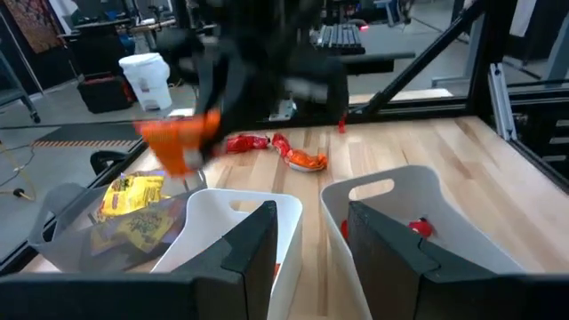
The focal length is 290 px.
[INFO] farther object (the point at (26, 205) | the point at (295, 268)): The point at (26, 205).
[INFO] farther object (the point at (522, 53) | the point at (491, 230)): The point at (522, 53).
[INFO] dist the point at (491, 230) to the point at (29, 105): 4.91 meters.
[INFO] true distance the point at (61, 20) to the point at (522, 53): 6.07 meters.
